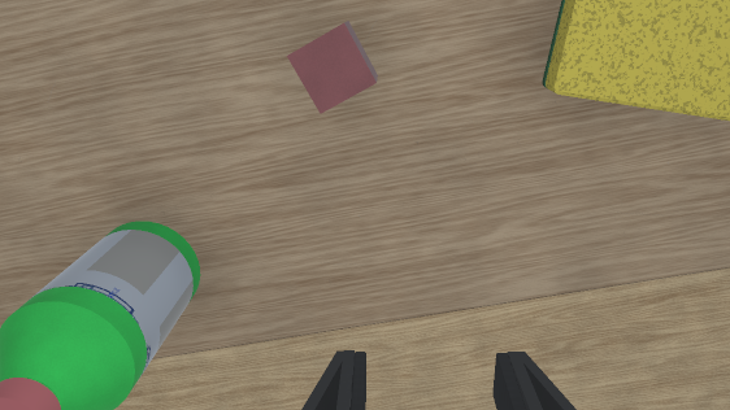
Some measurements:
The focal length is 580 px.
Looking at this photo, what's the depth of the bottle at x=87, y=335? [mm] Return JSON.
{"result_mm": 265}

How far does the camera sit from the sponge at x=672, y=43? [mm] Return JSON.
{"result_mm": 294}

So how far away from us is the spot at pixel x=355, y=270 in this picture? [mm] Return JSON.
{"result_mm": 373}

